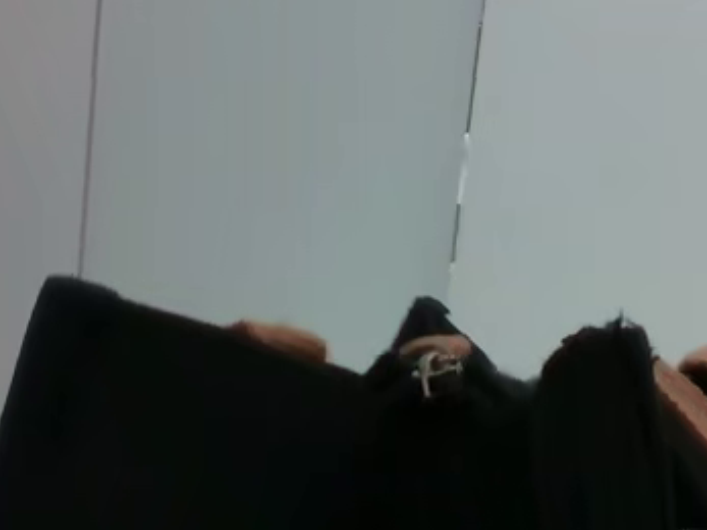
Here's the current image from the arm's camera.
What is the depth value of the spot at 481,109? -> 92.3 centimetres
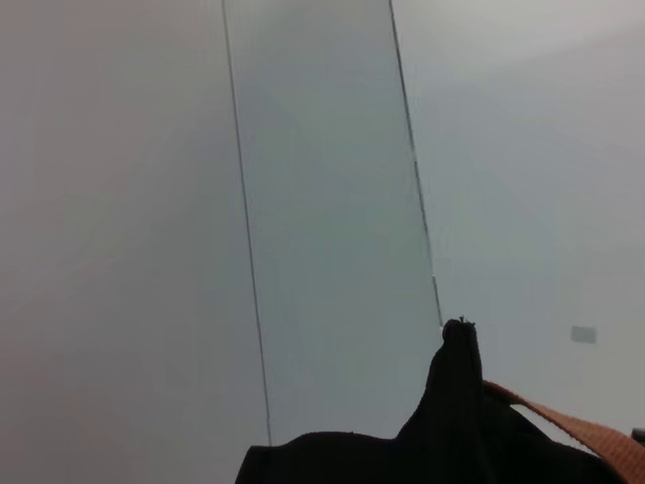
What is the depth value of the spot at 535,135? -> 87.3 centimetres
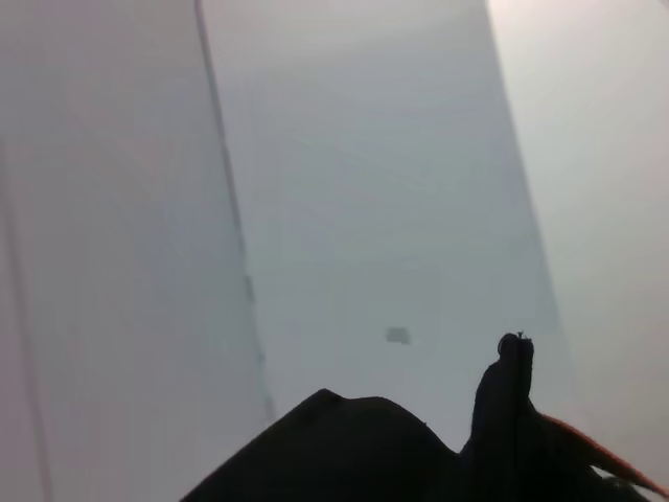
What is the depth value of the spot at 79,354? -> 57.7 centimetres
